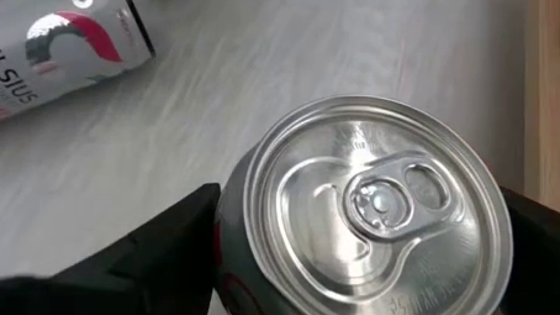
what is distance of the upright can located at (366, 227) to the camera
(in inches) 2.9 inches
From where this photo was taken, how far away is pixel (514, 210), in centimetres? 8.4 centimetres
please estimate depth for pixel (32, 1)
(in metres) 0.164 metres
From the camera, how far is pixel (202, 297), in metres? 0.078 metres
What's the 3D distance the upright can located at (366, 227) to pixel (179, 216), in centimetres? 3.8 centimetres
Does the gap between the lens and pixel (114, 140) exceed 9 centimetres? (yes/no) yes
